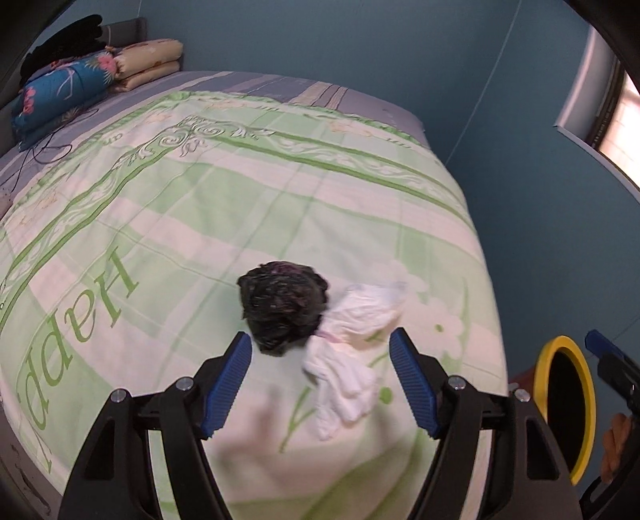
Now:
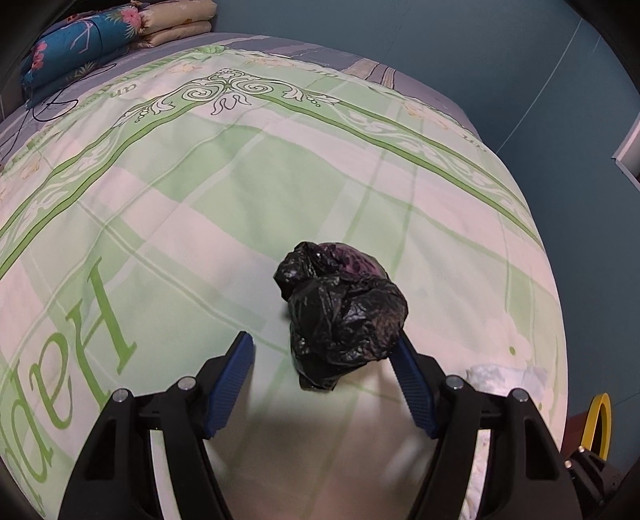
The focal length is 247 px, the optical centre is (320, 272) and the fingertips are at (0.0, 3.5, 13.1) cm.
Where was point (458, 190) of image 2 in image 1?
[361, 181]
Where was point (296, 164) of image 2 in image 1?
[234, 184]
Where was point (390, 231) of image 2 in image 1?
[292, 216]
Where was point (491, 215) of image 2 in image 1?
[391, 194]
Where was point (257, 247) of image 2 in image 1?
[208, 234]
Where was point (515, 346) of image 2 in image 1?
[404, 282]
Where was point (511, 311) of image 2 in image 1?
[402, 258]
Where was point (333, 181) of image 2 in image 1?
[257, 191]
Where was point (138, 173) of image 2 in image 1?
[135, 200]
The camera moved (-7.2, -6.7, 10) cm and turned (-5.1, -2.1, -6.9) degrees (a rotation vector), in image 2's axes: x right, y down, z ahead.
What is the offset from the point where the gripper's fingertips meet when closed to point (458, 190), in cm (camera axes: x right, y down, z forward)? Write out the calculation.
In image 1: (361, 181)
Lens distortion: too large to triangulate
Estimated depth ≈ 25.8 cm
Right of the camera ≈ 17.1 cm
Down from the camera ≈ -10.1 cm
From the fingertips = (right, down, depth) - fingertips = (17.1, -10.1, 25.8) - (0.0, 3.5, 13.1) = (17.1, -13.6, 12.7) cm
Is that point where the fingertips would close? no
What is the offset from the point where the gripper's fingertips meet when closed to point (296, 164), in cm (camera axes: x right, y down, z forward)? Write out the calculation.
In image 1: (234, 184)
Lens distortion: too large to triangulate
Estimated depth ≈ 21.2 cm
Right of the camera ≈ -2.2 cm
Down from the camera ≈ -10.0 cm
From the fingertips = (right, down, depth) - fingertips = (-2.2, -10.0, 21.2) - (0.0, 3.5, 13.1) = (-2.2, -13.5, 8.1) cm
Is that point where the fingertips would close? no
